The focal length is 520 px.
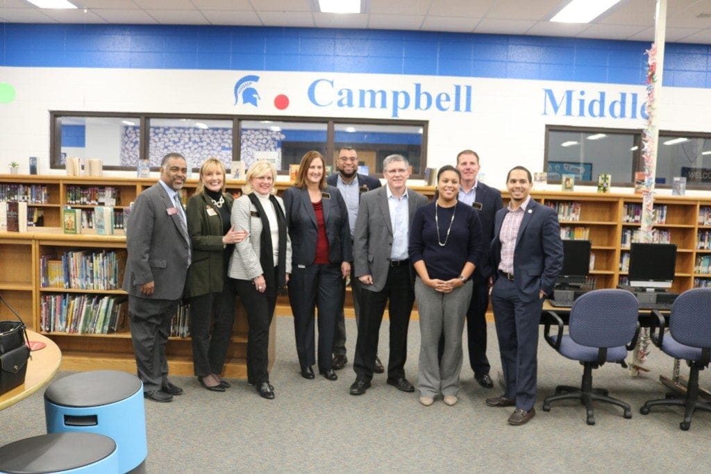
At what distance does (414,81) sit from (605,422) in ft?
16.5

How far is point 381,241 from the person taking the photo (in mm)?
3811

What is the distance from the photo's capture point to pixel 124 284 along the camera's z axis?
358 cm

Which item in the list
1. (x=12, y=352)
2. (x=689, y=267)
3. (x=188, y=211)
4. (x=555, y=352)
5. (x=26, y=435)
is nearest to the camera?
(x=12, y=352)

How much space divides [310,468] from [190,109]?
5700mm

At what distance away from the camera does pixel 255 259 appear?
12.1ft

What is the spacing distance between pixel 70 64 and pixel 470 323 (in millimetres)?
6572

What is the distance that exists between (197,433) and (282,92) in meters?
5.09

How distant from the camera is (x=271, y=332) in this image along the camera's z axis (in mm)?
4430

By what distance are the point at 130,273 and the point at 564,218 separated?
5.60m

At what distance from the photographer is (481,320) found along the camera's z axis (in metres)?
4.13

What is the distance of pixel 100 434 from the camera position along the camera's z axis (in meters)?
1.96

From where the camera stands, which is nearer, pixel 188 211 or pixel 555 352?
pixel 188 211

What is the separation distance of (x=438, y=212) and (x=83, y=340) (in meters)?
3.08

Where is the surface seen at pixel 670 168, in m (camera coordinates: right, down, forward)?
(4.67, -1.02, 7.70)

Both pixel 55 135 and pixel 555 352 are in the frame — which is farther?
pixel 55 135

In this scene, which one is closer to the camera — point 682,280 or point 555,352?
point 555,352

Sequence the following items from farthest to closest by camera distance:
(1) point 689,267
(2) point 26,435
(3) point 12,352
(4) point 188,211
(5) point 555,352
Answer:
(1) point 689,267, (5) point 555,352, (4) point 188,211, (2) point 26,435, (3) point 12,352

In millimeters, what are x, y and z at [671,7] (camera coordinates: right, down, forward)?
(3676, -2671, 6039)

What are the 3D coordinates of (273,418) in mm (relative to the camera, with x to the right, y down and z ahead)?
(-541, 1202, 3447)

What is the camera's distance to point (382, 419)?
11.4ft

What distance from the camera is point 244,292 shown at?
3746 mm

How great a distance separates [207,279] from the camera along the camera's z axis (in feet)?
12.1
